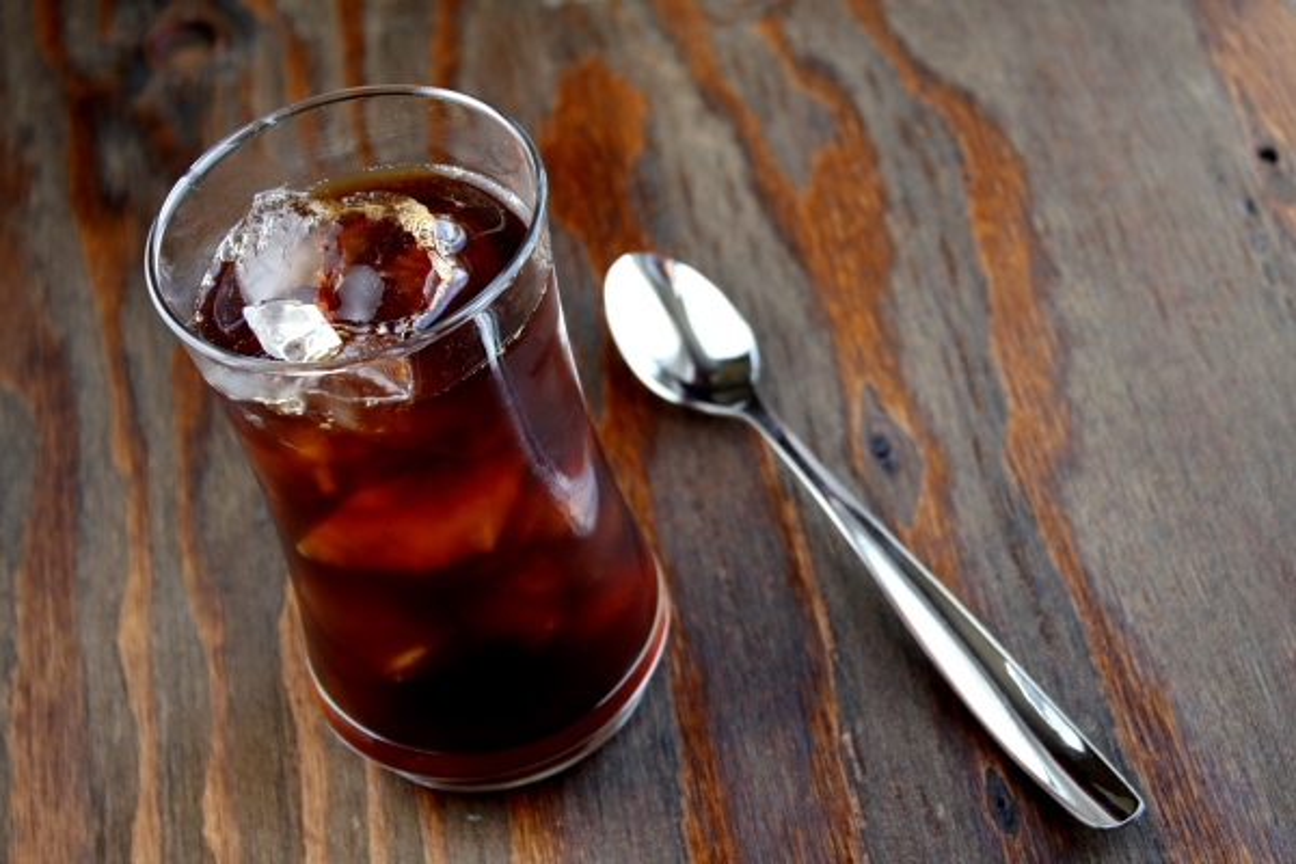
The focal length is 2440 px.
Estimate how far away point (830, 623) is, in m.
0.502
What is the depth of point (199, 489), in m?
0.543
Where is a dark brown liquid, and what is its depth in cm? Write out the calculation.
Position in the image: (456, 530)
Edge pixels: (383, 180), (508, 767)
Apparent size = √((508 - 383)² + (767 - 180)²) = 600 px
Actual size ≈ 11.2 cm
Depth = focal length × actual size / apparent size = 2440 × 11.2 / 600 = 45.5 cm
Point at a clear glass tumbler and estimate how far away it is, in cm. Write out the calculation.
Position in the image: (417, 430)
Edge pixels: (301, 106), (541, 774)
Apparent size = √((541 - 301)² + (774 - 106)²) = 710 px
Actual size ≈ 13.1 cm
Depth = focal length × actual size / apparent size = 2440 × 13.1 / 710 = 45.0 cm
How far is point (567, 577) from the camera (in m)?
0.469
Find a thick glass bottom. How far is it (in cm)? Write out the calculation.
Position in the image: (515, 757)
Edge pixels: (372, 761), (640, 696)
Apparent size = √((640 - 372)² + (761 - 696)²) = 276 px
Actual size ≈ 5.4 cm
Depth = focal length × actual size / apparent size = 2440 × 5.4 / 276 = 47.7 cm
